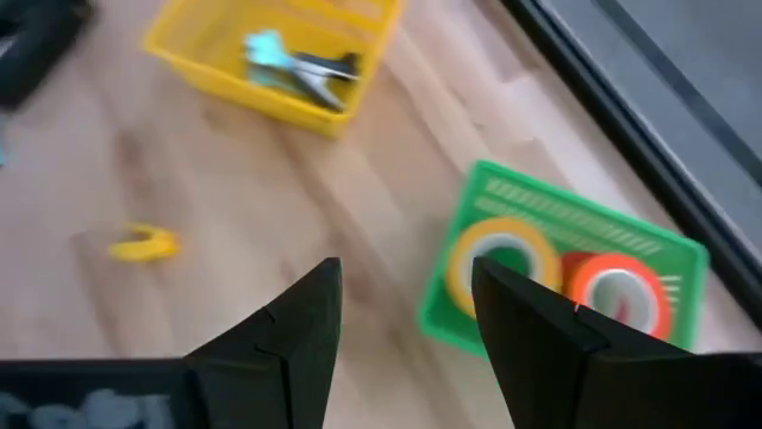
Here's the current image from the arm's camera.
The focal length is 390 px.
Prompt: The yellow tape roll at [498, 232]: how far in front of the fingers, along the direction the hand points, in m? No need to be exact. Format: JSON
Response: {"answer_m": 0.12}

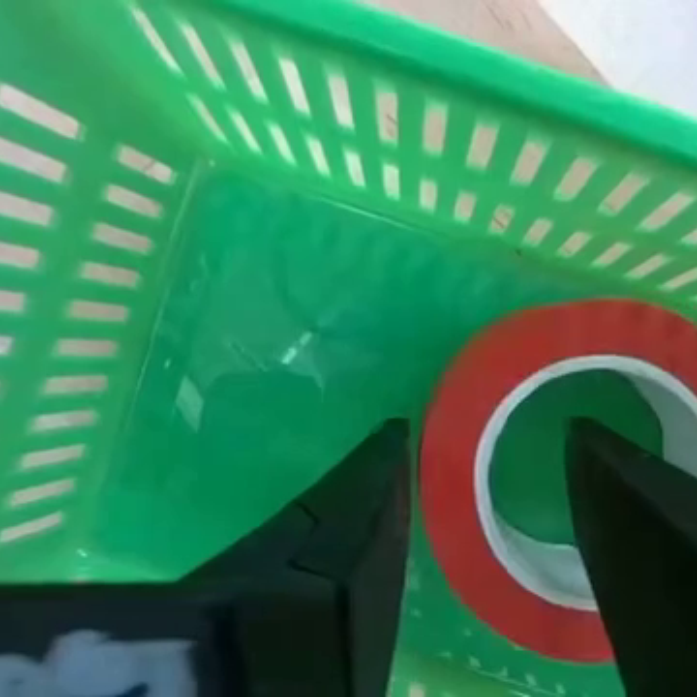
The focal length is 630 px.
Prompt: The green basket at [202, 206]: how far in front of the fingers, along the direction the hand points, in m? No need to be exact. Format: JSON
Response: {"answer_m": 0.04}

